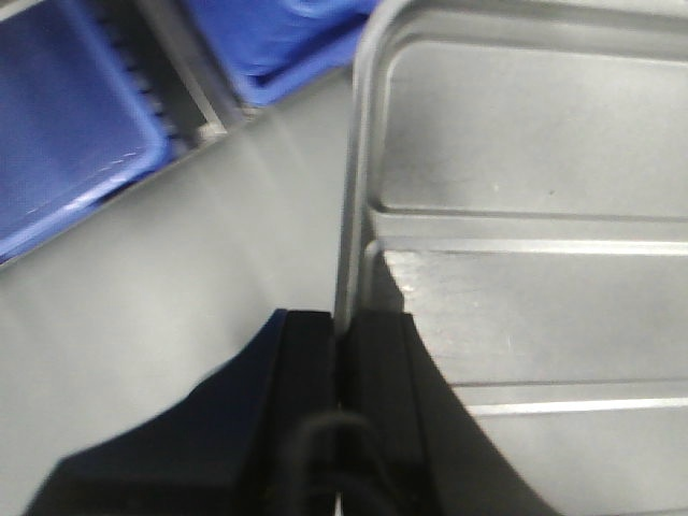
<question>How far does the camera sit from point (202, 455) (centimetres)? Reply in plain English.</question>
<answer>Depth: 6.2cm.</answer>
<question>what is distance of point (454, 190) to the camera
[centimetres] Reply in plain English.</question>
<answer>Roughly 14.0cm from the viewpoint.</answer>
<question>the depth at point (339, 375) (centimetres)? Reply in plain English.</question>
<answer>Maybe 10.2cm.</answer>
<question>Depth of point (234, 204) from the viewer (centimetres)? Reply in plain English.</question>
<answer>Its depth is about 99.0cm.</answer>
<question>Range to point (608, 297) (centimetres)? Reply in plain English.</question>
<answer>That's 15.8cm.</answer>
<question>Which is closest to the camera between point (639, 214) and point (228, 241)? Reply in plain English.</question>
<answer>Point (639, 214) is nearer the lens.</answer>
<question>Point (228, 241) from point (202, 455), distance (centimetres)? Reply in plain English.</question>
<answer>That's roughly 94.5cm.</answer>
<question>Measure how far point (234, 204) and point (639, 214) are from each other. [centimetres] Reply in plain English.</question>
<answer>Approximately 88.2cm.</answer>
